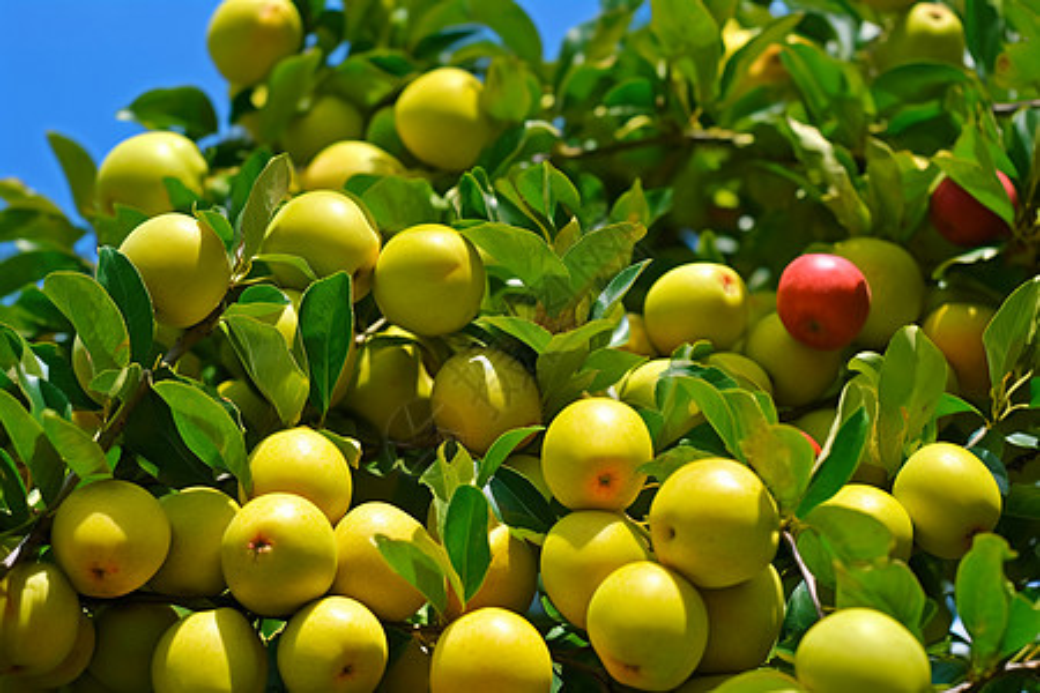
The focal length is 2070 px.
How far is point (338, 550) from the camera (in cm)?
79.5
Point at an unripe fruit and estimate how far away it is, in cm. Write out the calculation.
Position in the image: (715, 523)
Endpoints: (664, 483), (768, 562)
Size in the image = √((768 − 664)² + (562 − 483)²) = 131 px
Actual size ≈ 4.8 cm
Depth = focal length × actual size ÷ size in the image = 2070 × 4.8 ÷ 131 = 75.8 cm
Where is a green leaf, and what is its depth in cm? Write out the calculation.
Position in the image: (327, 333)
Endpoints: (322, 414), (331, 276)
Size in the image = √((331 − 322)² + (414 − 276)²) = 138 px
Actual size ≈ 5.8 cm
Depth = focal length × actual size ÷ size in the image = 2070 × 5.8 ÷ 138 = 87.0 cm
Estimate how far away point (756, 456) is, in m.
0.78
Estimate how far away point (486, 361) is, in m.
0.88
